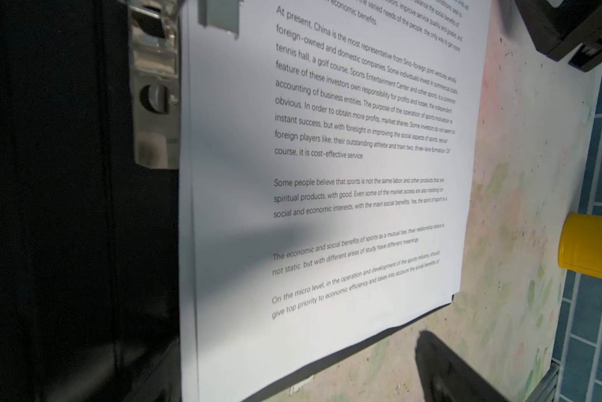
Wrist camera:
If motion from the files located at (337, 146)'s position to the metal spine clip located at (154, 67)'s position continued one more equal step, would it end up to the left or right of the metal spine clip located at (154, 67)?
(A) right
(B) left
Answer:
B
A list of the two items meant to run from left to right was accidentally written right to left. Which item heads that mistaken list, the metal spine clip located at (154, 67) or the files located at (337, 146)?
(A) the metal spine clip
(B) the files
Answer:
B
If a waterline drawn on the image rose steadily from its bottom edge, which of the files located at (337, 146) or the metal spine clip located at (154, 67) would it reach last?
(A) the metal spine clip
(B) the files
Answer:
A
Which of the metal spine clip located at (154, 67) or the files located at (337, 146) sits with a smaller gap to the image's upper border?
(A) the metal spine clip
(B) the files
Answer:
A
